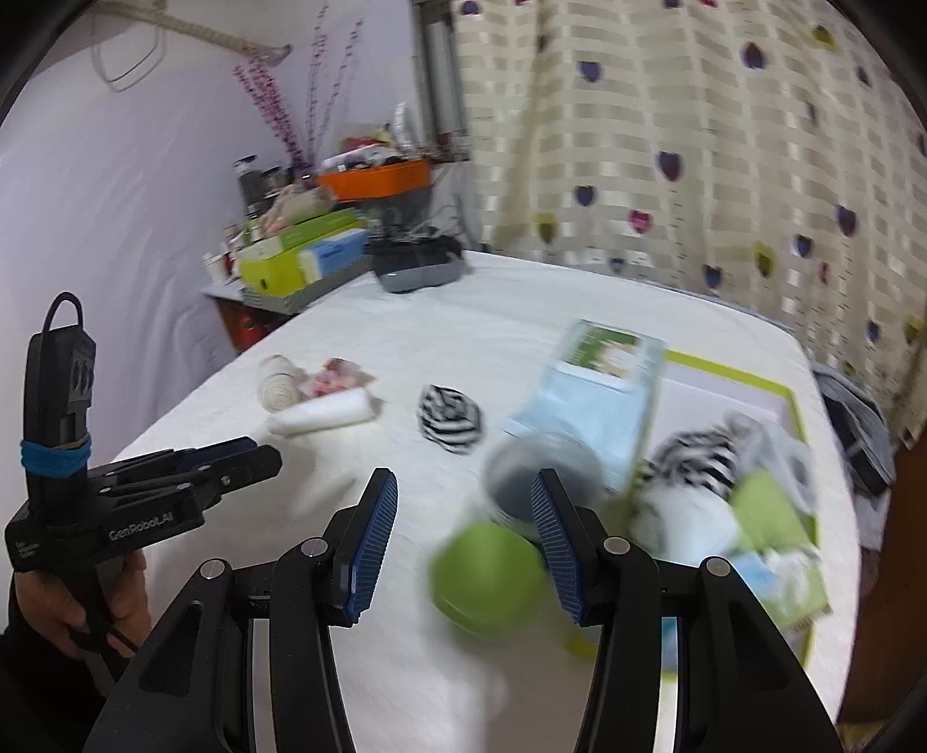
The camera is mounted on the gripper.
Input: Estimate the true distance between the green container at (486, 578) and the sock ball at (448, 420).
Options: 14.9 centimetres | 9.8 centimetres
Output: 14.9 centimetres
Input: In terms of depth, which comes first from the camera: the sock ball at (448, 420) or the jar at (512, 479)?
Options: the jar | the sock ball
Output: the jar
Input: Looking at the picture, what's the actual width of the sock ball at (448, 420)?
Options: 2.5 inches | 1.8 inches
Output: 2.5 inches
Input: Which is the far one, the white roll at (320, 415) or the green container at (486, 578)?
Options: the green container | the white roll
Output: the white roll
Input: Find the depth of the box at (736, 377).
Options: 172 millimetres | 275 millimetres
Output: 275 millimetres
